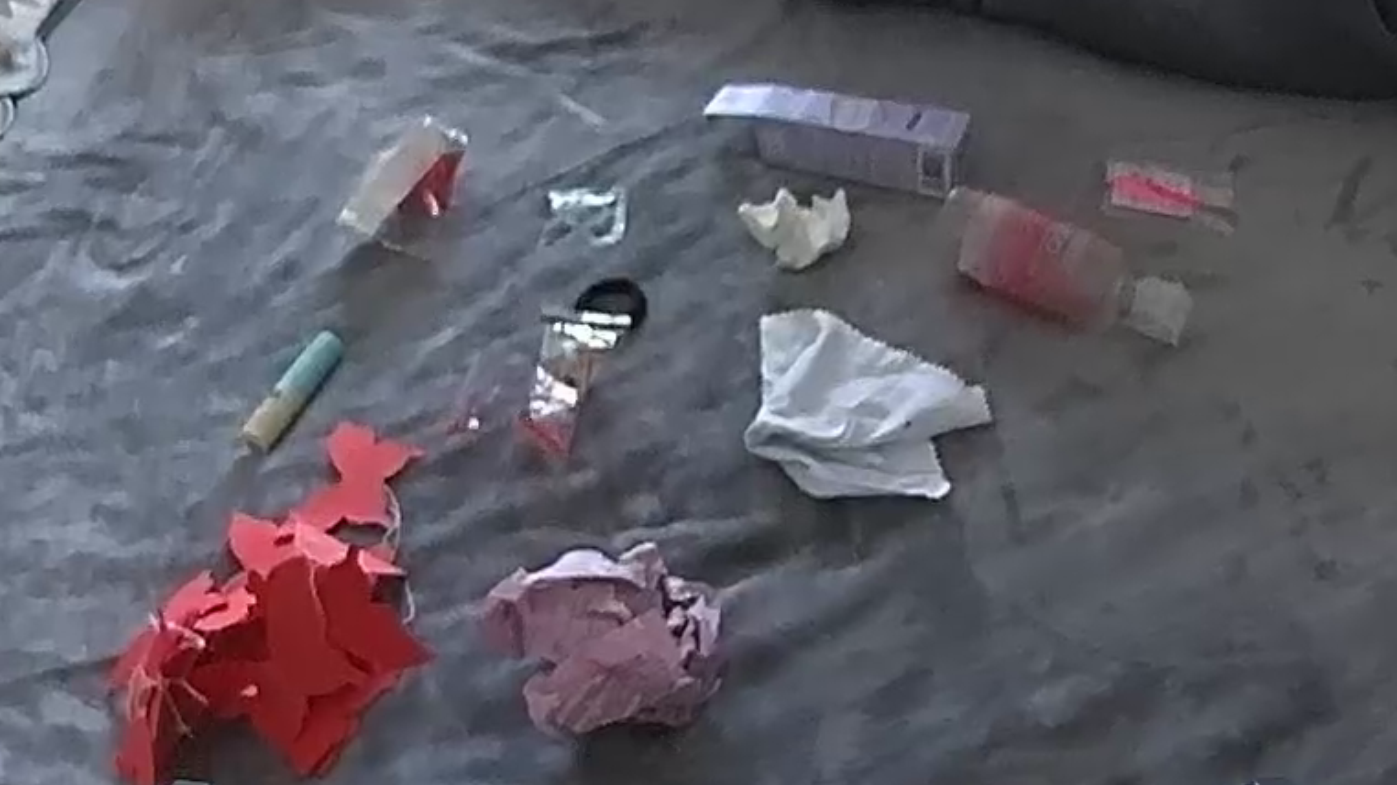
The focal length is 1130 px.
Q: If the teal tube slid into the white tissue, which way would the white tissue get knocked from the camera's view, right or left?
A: right
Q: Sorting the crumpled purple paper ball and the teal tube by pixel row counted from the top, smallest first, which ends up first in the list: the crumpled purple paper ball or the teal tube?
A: the teal tube
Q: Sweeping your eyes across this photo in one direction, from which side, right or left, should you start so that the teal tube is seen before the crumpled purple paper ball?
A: left
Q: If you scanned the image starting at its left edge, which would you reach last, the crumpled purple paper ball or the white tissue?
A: the white tissue
